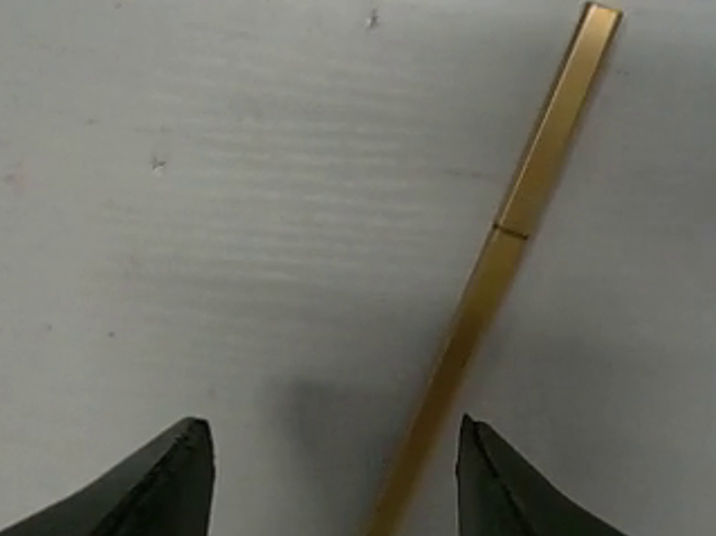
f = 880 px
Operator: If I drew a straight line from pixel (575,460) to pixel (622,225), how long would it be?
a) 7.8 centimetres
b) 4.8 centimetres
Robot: b
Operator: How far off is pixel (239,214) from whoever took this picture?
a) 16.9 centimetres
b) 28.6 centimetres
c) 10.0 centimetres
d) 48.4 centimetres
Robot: a
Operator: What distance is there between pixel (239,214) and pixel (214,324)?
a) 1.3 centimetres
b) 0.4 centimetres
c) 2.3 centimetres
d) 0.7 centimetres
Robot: c
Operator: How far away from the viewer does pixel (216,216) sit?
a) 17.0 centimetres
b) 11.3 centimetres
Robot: a
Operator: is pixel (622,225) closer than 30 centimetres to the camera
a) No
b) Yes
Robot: b
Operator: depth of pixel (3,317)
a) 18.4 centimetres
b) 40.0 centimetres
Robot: a
